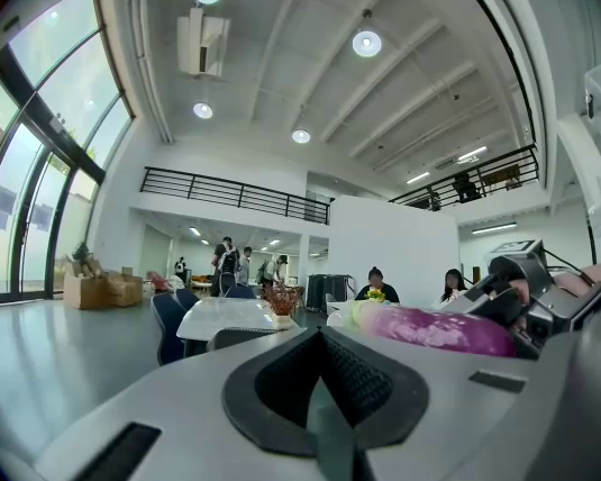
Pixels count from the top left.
### Distance of point 181,170 relative to point 240,118 (feet)?
Approx. 8.7ft.

### What's the distance to point 270,310 from the camera position (feet)?
Approx. 4.3ft.

### Along the viewing direction, how far away is point 188,142 (feet)?
Approx. 14.9ft.

### How far does the camera sit from point 391,266 (feet)?
Approx. 10.1ft.

### I'm wondering how far point 270,310 is from point 466,177. In feet, please.
Approx. 16.9ft.

### What distance is point 466,177 from the camera at (feet)?
Approx. 9.7ft.

### Tell me the distance from the viewpoint to point 181,170. In feet, please.
Approx. 14.4ft.

### How far is point 188,142 from point 391,266 (feet)?
Approx. 22.0ft.

